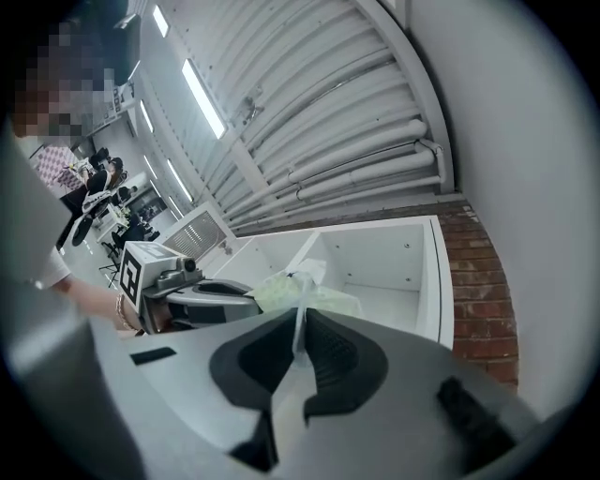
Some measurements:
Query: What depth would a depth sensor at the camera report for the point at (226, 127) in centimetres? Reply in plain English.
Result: From the viewpoint of this photo, the point at (226, 127) is 109.8 centimeters away.
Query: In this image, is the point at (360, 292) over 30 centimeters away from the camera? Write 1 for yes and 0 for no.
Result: 1
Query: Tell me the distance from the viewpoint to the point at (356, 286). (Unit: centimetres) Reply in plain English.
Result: Relative to the camera, the point at (356, 286) sits at a depth of 47.7 centimeters.
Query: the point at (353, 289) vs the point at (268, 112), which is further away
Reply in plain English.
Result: Of the point at (353, 289) and the point at (268, 112), the one with the larger depth is the point at (268, 112).
